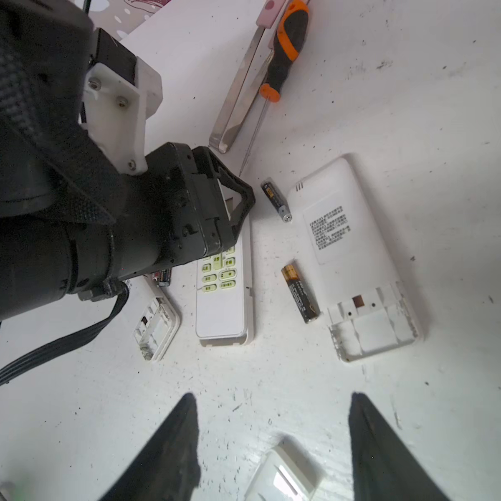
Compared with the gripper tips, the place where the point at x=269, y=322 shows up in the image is higher.
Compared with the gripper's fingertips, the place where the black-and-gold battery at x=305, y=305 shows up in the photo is higher.
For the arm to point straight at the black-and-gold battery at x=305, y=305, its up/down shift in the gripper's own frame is 3.9 cm down.
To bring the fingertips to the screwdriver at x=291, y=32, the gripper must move 1.8 cm right, 13.4 cm up and 23.9 cm forward.
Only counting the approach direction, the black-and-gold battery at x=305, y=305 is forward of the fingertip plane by 10.1 cm.
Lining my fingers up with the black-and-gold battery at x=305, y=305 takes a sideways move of 2.4 cm right.
